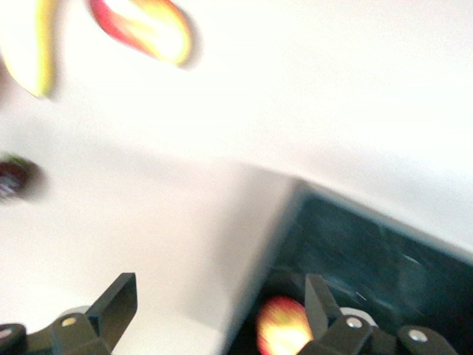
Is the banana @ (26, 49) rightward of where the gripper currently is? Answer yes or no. No.
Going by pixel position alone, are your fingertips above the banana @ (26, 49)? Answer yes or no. No.
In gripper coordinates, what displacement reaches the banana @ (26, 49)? 25.6 centimetres to the left, 20.9 centimetres up, 21.1 centimetres forward.
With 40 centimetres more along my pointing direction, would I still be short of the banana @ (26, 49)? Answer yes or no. No.
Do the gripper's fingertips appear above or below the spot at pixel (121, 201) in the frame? Below.
